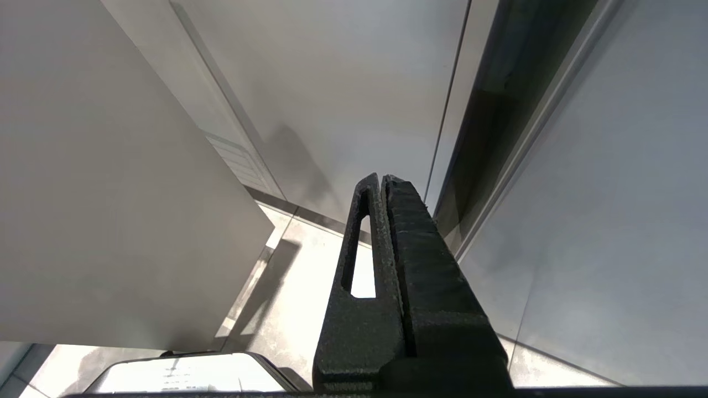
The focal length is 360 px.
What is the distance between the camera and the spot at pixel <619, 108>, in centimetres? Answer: The depth is 22.8 centimetres.
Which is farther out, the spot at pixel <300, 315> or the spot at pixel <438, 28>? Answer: The farther one is the spot at pixel <300, 315>.
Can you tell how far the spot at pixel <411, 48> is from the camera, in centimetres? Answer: Roughly 29.4 centimetres.
